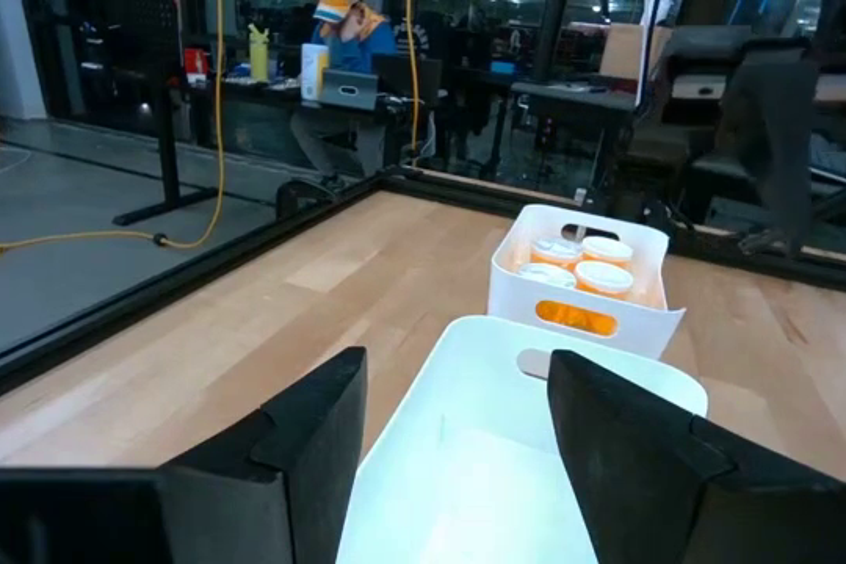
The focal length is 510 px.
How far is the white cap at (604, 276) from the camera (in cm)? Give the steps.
Physical size ≈ 4.3 cm
Endpoints: (578, 266), (630, 287)
Size in pixels = √((630 − 578)² + (287 − 266)²) = 56 px
Depth = focal length × physical size ÷ size in pixels = 510 × 4.3 ÷ 56 = 39.2 cm
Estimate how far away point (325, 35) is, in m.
2.163
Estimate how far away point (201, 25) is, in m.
2.458
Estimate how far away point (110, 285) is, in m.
2.218
